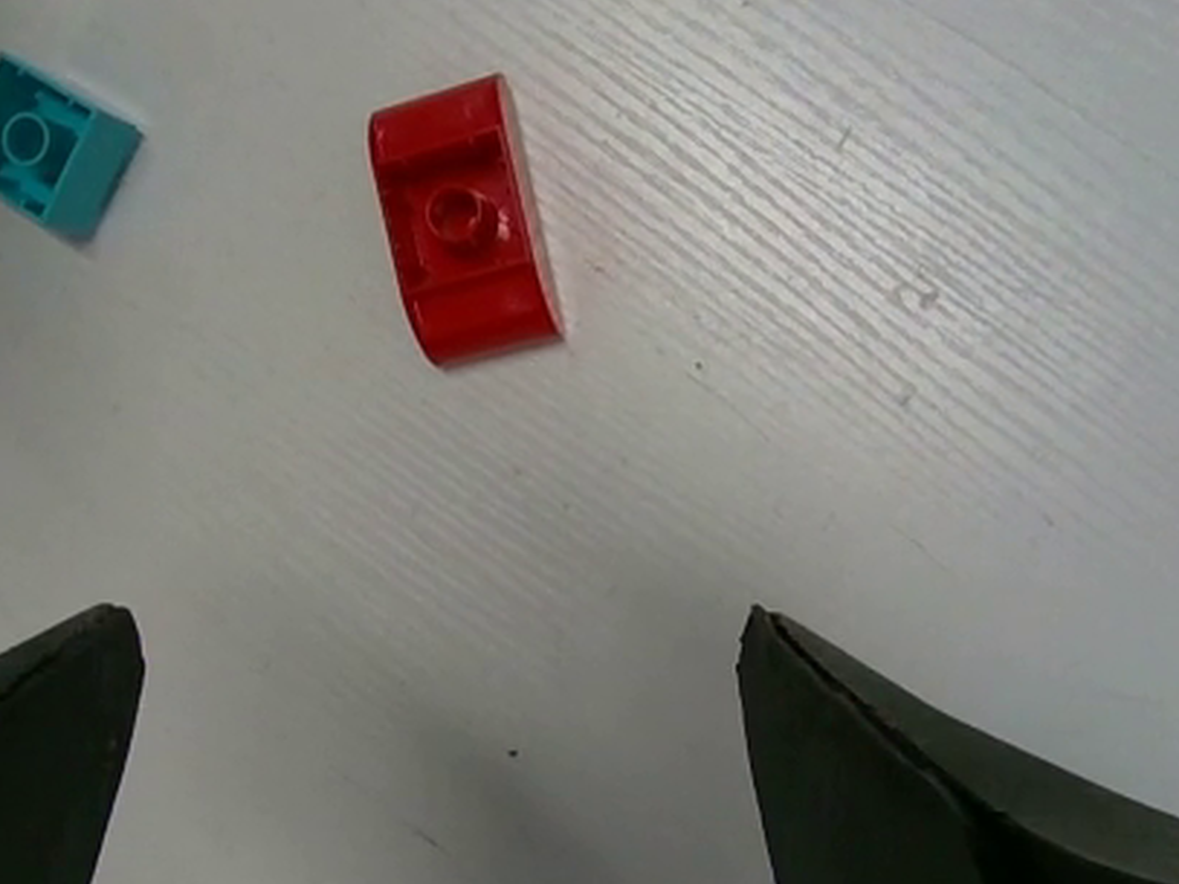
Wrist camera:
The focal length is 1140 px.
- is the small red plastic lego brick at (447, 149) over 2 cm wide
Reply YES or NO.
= YES
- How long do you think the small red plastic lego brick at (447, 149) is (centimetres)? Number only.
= 5.9
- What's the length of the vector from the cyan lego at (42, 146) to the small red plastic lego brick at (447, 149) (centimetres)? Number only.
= 11.2
